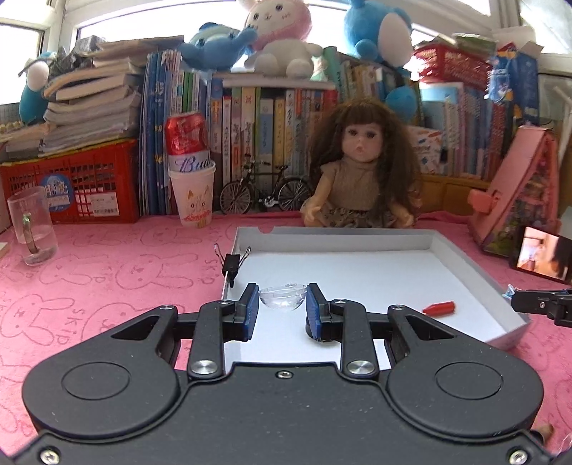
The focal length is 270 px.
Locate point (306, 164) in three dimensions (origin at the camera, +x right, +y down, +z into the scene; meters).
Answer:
(0.042, -0.115, 0.495)

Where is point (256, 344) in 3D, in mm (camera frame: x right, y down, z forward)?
(-23, 100, 208)

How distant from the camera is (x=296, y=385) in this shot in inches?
2.13

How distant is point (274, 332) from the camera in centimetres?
22.2

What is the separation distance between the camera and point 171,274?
11.74 inches

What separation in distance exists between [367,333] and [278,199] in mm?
427

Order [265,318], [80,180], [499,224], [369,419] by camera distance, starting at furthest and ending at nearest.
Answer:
1. [80,180]
2. [499,224]
3. [265,318]
4. [369,419]

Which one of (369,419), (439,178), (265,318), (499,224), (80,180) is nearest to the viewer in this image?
(369,419)

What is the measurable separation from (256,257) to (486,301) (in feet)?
0.99

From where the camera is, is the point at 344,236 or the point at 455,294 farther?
the point at 344,236

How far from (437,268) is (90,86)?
62.8 cm

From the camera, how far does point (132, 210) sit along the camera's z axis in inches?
16.76

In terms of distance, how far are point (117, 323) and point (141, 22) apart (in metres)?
0.72

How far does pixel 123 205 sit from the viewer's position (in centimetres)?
41.8

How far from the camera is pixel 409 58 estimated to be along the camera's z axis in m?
0.50

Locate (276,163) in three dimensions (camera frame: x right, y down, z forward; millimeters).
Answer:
(-15, -118, 502)

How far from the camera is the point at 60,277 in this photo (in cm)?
25.4

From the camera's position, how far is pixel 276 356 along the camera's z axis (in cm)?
19.8

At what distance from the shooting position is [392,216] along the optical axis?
1.369ft

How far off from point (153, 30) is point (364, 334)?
0.77 m

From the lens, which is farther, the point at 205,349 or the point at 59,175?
the point at 59,175

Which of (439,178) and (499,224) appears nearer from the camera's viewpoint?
(499,224)

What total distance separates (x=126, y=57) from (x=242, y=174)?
1.097ft
